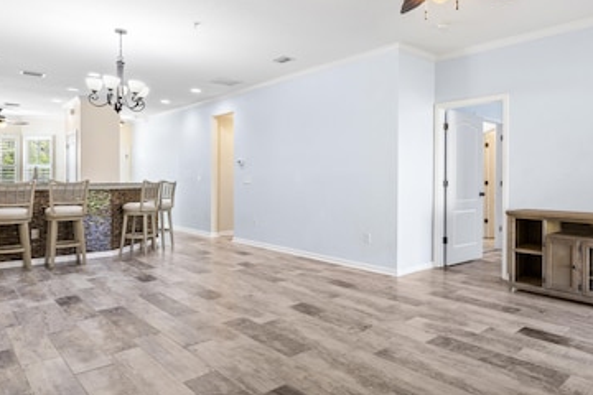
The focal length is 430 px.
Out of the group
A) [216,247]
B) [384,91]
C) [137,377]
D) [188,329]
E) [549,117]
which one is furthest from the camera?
[216,247]

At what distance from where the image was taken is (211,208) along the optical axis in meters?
8.58

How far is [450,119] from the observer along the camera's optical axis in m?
5.17

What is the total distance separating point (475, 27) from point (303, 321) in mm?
3298

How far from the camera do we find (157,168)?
1055cm

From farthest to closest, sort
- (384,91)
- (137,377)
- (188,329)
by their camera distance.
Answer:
(384,91) → (188,329) → (137,377)

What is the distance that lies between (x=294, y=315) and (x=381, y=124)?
2511mm

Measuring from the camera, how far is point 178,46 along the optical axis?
525cm

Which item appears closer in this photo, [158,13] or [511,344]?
[511,344]

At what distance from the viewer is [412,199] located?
16.3 ft

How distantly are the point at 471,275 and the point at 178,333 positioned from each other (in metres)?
3.18

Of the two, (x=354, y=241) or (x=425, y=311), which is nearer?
(x=425, y=311)

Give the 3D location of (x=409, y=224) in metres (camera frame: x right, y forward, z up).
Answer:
(1.35, 4.92, -0.31)

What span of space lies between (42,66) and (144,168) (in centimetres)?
478

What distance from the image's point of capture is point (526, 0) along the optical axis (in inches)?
133

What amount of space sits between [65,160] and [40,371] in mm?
10055

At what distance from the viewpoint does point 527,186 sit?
13.9 ft

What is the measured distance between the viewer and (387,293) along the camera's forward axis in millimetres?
4089

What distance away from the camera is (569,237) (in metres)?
3.54

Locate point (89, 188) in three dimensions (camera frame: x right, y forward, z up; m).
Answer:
(-2.68, 6.21, 0.14)

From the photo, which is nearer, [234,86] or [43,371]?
[43,371]

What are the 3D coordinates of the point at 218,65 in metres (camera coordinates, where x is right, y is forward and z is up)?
(-1.01, 5.97, 1.81)

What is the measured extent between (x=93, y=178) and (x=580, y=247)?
8817 mm
